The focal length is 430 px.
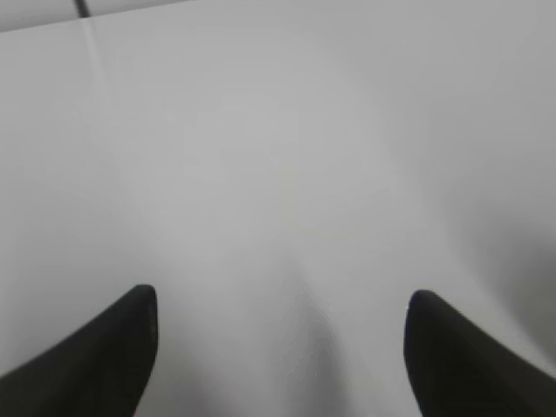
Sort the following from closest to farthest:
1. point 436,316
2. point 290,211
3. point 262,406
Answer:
point 436,316, point 262,406, point 290,211

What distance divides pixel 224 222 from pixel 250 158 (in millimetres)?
50

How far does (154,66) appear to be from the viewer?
297mm

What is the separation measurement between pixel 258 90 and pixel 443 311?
22.5 centimetres

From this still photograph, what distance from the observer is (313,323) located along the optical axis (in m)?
0.197

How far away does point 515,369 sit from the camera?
0.081 metres

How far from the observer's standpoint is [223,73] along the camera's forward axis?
301 millimetres

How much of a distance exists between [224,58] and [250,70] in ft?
0.074

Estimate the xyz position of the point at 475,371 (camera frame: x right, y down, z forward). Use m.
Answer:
(0.038, 0.031, 0.084)

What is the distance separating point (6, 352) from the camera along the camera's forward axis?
0.169 m

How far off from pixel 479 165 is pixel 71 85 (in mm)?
266

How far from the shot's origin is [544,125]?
1.033ft

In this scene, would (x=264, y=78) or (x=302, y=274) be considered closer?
(x=302, y=274)

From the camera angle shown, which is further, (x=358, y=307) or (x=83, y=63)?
(x=83, y=63)

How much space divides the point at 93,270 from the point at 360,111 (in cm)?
19.7

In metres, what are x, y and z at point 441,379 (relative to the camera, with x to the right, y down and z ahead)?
(0.037, 0.039, 0.099)

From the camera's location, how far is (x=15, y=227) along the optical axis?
0.666 ft

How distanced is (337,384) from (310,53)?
24.8 cm

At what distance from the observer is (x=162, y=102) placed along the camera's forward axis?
10.75 inches

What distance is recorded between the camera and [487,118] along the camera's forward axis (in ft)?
1.022

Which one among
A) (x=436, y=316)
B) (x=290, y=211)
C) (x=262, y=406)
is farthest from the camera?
(x=290, y=211)

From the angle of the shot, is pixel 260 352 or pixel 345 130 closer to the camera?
pixel 260 352

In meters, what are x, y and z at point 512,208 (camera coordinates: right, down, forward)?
(0.140, 0.000, 0.257)
